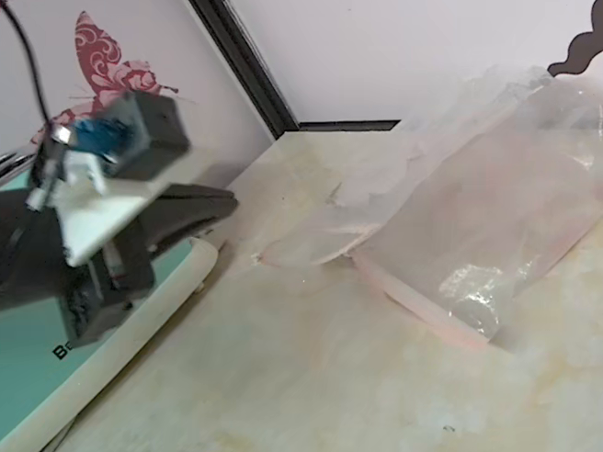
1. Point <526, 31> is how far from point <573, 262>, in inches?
About 9.6 inches.
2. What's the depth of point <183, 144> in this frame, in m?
About 0.317 meters.
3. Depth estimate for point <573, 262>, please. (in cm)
About 42.6 centimeters.
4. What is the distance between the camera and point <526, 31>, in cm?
About 55.9 centimeters.
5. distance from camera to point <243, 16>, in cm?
About 88.0 centimeters.
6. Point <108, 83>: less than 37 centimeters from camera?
Nope.
